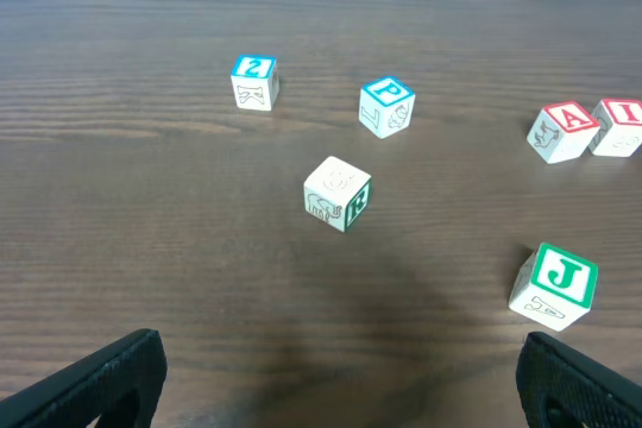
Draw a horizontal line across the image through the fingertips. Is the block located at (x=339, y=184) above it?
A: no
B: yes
B
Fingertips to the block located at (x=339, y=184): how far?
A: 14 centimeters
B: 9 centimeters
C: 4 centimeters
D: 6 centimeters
A
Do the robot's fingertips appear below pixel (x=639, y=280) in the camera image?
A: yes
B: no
A
